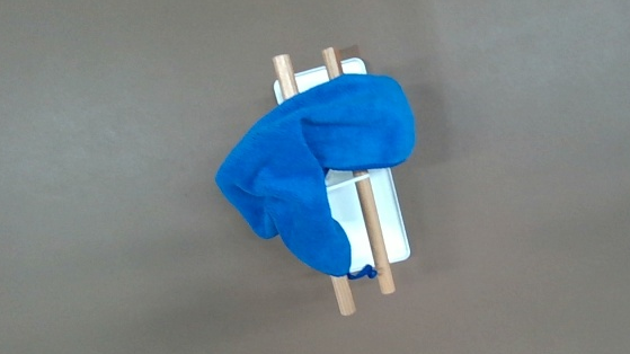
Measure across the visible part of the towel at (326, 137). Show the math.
True size ≈ 16.0 cm
Edges: (276, 233), (360, 74)
Apparent size = √((360 − 276)² + (233 − 74)²) = 180 px
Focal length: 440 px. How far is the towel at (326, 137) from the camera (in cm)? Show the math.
Distance = focal length × true size / apparent size = 440 × 16.0 / 180 = 39.1 cm
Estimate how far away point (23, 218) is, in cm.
53.4
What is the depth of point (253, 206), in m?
0.411
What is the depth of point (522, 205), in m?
0.516
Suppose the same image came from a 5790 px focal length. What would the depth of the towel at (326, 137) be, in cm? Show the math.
Distance = focal length × true size / apparent size = 5790 × 16.0 / 180 = 514.7 cm
